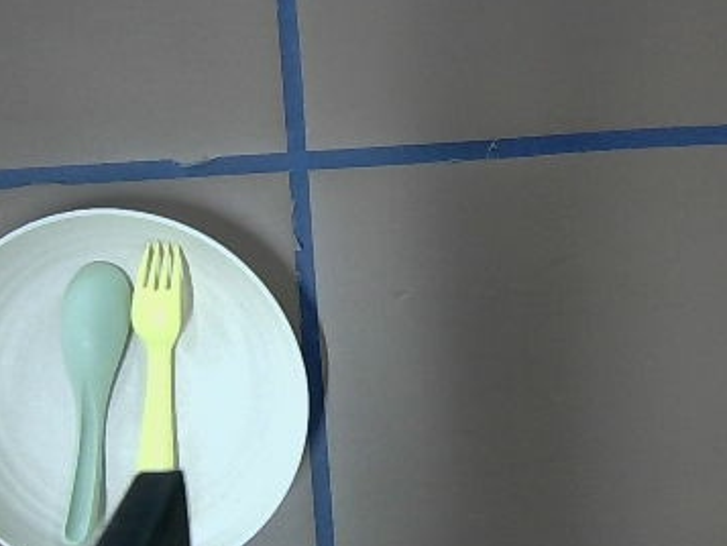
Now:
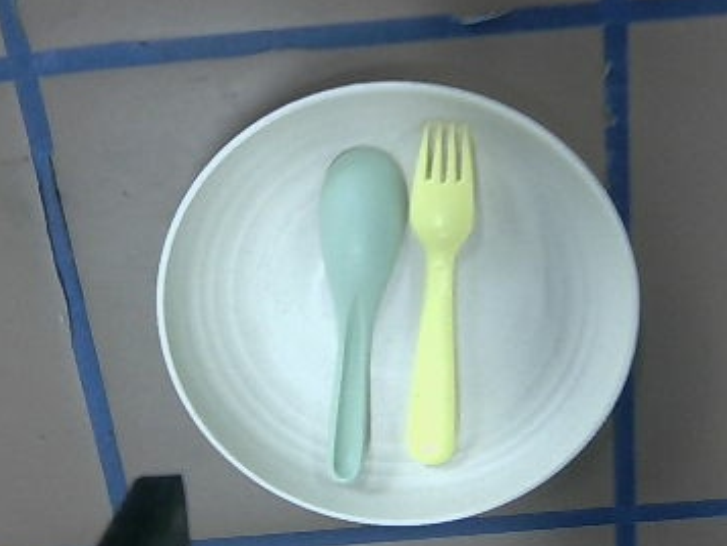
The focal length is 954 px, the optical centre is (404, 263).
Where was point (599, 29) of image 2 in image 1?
[286, 174]
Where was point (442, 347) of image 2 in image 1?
[161, 429]
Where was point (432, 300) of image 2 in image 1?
[153, 389]
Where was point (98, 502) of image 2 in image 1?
out of view
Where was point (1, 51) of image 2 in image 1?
out of view
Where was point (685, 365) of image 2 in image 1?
[369, 455]
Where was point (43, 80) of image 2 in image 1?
out of view
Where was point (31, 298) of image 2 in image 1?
out of view
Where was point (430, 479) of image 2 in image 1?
out of view
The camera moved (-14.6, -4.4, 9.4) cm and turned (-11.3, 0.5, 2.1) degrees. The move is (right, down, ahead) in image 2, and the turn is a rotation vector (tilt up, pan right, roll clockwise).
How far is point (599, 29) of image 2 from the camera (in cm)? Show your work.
Match in image 1: (286, 174)
Lens distortion: small
With the camera's turn undone = (286, 174) rotated by (11.3, -0.5, -2.1) degrees = (266, -17)
Shift in x = 266 - 599 = -333 px
Pixels from centre = 266 - 404 = -138 px
Depth = (focal length * move right - pixels from centre * move ahead) / shift = (954 * (-14.6) - (-138) * 9.4) / (-333) = (-13928.4 - (-1297.2)) / (-333) = -12631.2 / (-333) = 37.9 cm
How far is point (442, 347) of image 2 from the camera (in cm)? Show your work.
Match in image 1: (161, 429)
Lens distortion: small
With the camera's turn undone = (161, 429) rotated by (11.3, -0.5, -2.1) degrees = (159, 248)
Shift in x = 159 - 442 = -283 px
Pixels from centre = 159 - 404 = -245 px
Depth = (focal length * move right - pixels from centre * move ahead) / shift = (954 * (-14.6) - (-245) * 9.4) / (-283) = (-13928.4 - (-2303)) / (-283) = -11625.4 / (-283) = 41.1 cm
